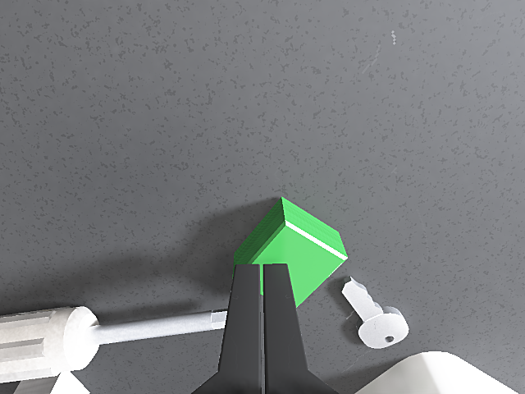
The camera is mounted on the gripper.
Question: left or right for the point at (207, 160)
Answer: Left!

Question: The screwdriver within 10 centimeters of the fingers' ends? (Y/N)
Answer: Y

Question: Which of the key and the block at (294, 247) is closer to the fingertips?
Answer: closer: the block

